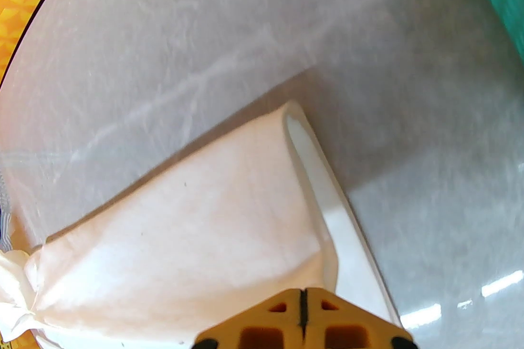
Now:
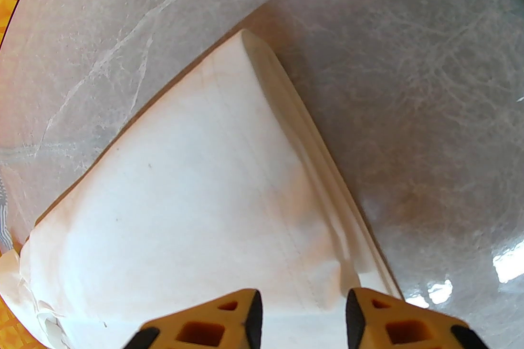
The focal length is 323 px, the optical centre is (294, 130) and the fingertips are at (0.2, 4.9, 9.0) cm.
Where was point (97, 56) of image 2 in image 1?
[133, 105]
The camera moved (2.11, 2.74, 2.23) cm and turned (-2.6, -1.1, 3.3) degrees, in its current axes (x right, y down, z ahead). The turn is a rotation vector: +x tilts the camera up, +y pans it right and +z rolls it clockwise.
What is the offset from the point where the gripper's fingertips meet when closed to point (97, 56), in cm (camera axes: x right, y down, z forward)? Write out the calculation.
Same point in image 1: (133, 105)
Lens distortion: too large to triangulate
Depth: about 16.7 cm
Right of the camera: about -12.3 cm
Down from the camera: about -4.6 cm
Offset = (right, down, depth) - fingertips = (-12.3, -4.6, 16.7) - (0.2, 4.9, 9.0) = (-12.5, -9.5, 7.7) cm
Between the fingers? no
